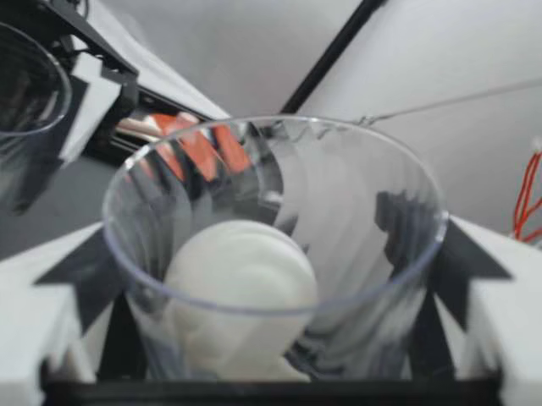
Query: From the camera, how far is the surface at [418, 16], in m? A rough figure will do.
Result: 0.80 metres.
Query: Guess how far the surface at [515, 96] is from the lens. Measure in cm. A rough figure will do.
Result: 80 centimetres.
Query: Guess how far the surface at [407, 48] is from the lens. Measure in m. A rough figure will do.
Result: 0.82 metres.
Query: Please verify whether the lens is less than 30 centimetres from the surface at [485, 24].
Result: No.
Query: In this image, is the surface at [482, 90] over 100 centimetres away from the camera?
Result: No.
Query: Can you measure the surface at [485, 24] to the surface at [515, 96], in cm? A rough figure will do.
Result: 12 centimetres.
